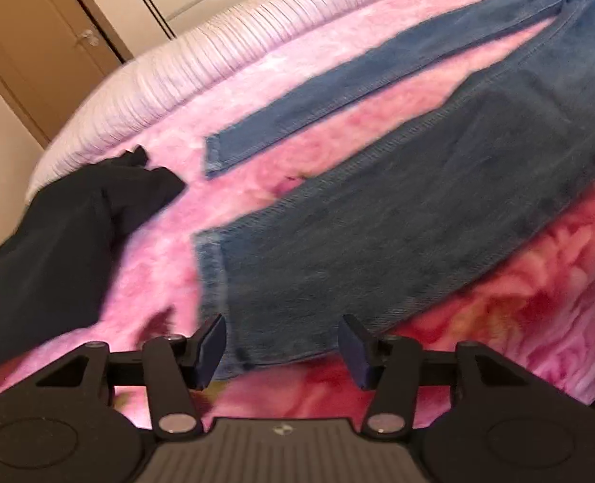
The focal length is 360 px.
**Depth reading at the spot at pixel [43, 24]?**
approx. 115 cm

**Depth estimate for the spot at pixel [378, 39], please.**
approx. 52 cm

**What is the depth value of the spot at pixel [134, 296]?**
approx. 30 cm

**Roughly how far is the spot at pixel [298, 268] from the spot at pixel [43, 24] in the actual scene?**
approx. 190 cm

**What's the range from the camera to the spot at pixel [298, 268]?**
approx. 22 cm

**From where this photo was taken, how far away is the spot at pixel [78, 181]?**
approx. 39 cm

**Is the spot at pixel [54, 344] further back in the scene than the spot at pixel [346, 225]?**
yes

